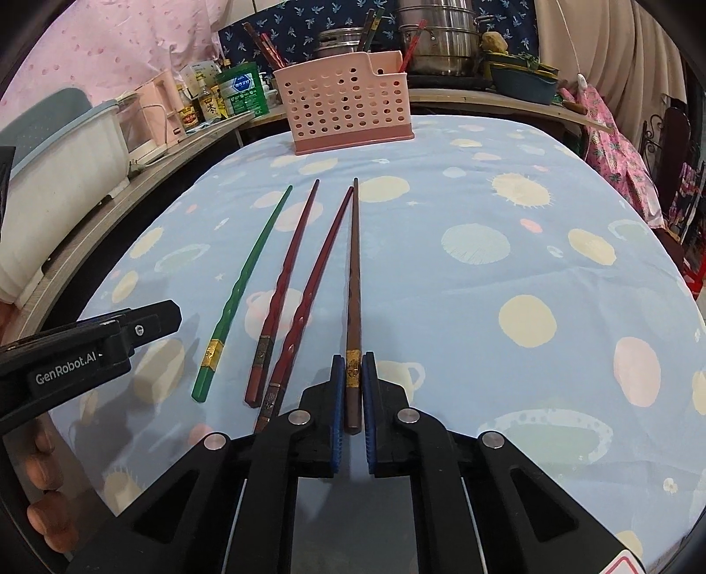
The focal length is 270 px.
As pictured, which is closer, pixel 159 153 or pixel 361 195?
pixel 361 195

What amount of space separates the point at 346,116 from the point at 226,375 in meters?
0.369

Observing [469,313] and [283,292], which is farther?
[283,292]

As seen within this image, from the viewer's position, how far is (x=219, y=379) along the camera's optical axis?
138 millimetres

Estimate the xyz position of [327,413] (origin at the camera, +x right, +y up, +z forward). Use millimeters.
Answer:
(-8, -35, 77)

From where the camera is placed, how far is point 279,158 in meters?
0.386

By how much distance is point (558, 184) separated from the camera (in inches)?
8.64

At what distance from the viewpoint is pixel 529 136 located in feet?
1.126

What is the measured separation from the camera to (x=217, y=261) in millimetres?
217

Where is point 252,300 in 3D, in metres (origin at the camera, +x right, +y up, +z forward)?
(-0.069, -0.002, 0.175)

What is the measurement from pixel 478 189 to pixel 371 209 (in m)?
0.104

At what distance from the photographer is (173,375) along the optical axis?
143mm

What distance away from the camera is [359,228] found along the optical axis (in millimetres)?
209

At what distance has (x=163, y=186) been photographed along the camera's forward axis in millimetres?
395

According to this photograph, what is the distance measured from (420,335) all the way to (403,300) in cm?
2.5

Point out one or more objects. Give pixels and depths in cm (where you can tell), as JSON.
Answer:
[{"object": "blue basin", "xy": [522, 84]}, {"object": "pink perforated utensil holder", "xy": [347, 103], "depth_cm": 31.7}]

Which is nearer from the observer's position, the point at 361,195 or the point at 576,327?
the point at 576,327

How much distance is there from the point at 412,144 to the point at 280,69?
0.724ft
